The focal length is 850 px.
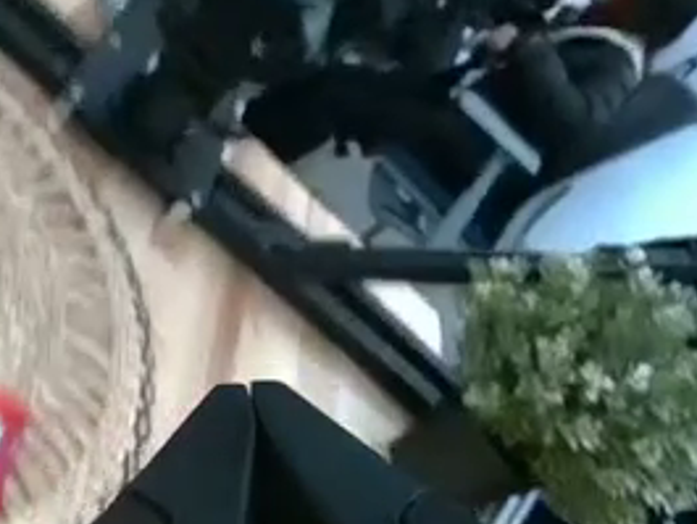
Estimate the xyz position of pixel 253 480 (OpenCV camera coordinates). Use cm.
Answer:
(-0.9, 2.1, 8.3)

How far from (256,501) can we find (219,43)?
1.593 ft

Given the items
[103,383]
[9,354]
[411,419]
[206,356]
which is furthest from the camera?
[411,419]

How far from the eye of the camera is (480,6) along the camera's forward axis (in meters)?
0.437

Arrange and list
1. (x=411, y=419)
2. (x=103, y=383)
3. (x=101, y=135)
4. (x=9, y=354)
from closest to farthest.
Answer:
(x=9, y=354) < (x=103, y=383) < (x=101, y=135) < (x=411, y=419)

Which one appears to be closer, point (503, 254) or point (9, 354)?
point (9, 354)

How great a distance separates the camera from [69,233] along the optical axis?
1.566ft

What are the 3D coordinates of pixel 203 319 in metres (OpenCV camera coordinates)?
(-0.094, 0.037, 0.541)

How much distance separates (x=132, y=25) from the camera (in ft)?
2.143

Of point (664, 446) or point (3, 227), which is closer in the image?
point (3, 227)

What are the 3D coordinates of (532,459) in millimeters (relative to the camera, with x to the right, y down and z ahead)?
(111, 123, 561)

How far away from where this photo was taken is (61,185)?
497 millimetres

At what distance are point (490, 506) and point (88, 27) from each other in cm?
46.3

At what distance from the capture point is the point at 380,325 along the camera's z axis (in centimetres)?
70.0

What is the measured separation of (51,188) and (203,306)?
0.414ft

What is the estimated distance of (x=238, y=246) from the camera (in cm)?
61.5

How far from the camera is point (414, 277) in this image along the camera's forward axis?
62.6 centimetres

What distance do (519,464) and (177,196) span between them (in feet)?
0.931

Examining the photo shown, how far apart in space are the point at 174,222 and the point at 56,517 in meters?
0.267

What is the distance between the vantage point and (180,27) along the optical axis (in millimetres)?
540

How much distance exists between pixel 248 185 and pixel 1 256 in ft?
0.877

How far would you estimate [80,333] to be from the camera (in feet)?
1.423

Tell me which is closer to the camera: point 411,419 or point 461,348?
point 461,348
